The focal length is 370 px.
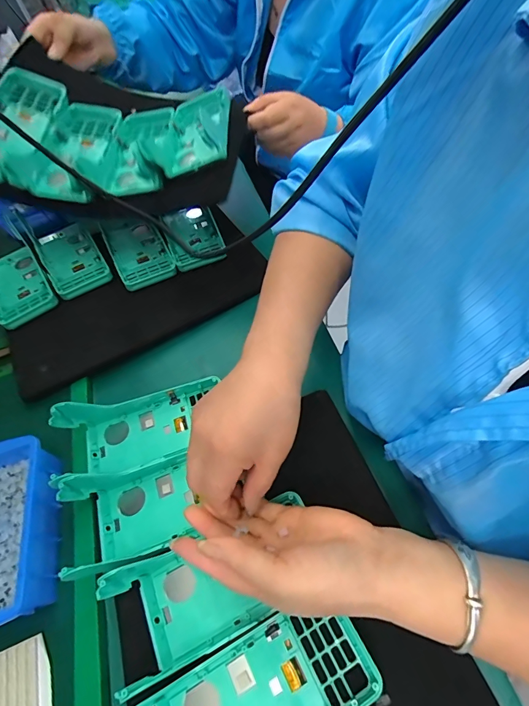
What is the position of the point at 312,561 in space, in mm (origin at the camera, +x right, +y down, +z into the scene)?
(29, 128, 228)

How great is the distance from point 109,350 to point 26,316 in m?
0.134

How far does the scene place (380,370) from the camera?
0.272 metres

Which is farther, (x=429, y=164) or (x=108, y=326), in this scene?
(x=108, y=326)

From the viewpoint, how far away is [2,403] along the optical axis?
0.432 m

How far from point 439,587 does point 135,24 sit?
2.847 ft

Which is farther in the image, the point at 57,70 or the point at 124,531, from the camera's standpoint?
the point at 57,70

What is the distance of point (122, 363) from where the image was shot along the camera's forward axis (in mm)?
453

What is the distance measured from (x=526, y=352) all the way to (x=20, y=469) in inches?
16.66

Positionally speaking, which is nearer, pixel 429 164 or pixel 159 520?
pixel 429 164

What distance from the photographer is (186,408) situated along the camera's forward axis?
0.404 metres

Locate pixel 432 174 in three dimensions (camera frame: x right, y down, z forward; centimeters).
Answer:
(10.1, -10.8, 22.5)

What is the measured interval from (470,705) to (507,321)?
0.902ft

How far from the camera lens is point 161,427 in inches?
15.64

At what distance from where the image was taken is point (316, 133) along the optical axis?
0.519 m

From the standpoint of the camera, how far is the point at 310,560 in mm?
229

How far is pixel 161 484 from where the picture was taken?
1.189 feet

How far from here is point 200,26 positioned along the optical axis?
2.325 feet

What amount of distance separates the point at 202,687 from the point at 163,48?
2.990 ft

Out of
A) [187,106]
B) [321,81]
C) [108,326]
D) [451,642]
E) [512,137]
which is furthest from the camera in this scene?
[321,81]

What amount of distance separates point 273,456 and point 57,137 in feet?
1.619

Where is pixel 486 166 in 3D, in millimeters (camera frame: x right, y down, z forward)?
(120, -101, 200)

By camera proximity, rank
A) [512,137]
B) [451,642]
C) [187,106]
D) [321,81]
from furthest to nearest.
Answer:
[321,81] > [187,106] > [451,642] > [512,137]
